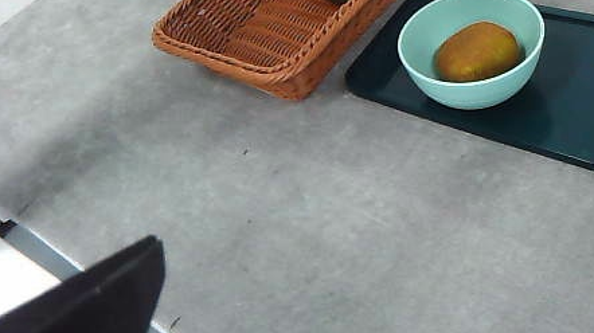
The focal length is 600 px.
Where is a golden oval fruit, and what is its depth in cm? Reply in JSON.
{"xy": [479, 51], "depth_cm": 49.8}
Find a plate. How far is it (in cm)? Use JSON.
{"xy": [590, 90], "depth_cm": 50.0}
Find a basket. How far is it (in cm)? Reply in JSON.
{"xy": [288, 10], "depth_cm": 66.4}
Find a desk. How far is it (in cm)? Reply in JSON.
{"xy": [389, 246], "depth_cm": 44.6}
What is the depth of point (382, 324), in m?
0.407
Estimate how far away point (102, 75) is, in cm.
67.3
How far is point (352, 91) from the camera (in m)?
0.566
